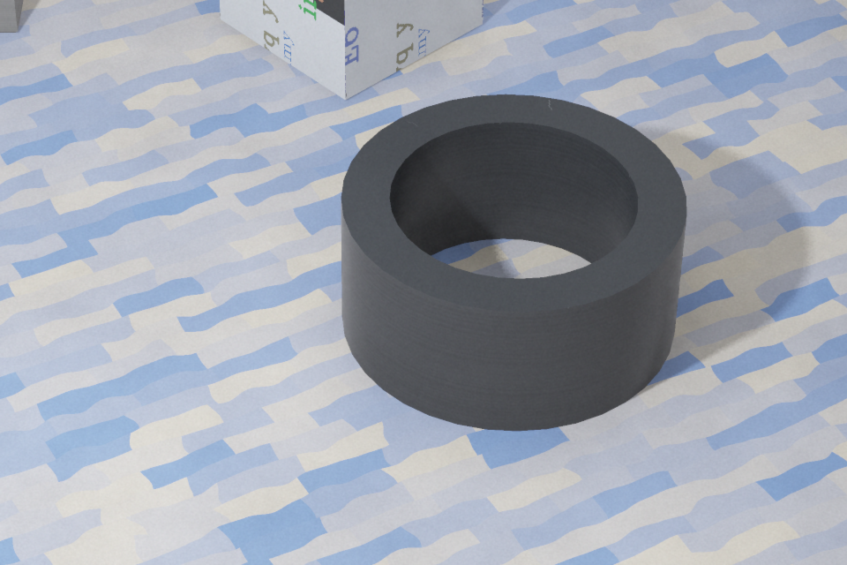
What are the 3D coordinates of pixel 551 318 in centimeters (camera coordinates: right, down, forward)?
(3.7, 1.0, 75.2)

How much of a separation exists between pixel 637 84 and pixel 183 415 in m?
0.227

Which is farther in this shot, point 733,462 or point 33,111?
point 33,111

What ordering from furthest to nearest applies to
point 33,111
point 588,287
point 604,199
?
point 33,111 → point 604,199 → point 588,287

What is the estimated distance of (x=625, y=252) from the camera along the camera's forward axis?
2.527 feet

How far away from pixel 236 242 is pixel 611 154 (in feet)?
0.425

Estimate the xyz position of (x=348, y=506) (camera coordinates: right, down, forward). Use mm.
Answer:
(-22, 65, 756)

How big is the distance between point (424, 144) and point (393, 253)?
0.178 ft

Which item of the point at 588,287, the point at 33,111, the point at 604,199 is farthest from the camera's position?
the point at 33,111

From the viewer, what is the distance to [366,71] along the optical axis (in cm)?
90.5

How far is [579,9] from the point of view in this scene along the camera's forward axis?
0.950 metres

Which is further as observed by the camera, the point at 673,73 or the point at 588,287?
the point at 673,73

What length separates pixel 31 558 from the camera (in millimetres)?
738

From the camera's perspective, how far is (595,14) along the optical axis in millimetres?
947

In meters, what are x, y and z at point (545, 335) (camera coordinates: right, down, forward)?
(0.036, 0.015, 0.756)

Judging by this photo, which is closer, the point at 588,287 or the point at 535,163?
the point at 588,287

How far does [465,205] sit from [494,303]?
91 millimetres

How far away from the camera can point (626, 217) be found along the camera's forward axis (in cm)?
80.8

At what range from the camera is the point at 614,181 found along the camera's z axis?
81.0 cm

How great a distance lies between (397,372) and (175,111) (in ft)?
0.541

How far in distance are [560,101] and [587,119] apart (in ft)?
0.040

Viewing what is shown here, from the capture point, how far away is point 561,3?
95.2 centimetres

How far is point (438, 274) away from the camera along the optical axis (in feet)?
2.497
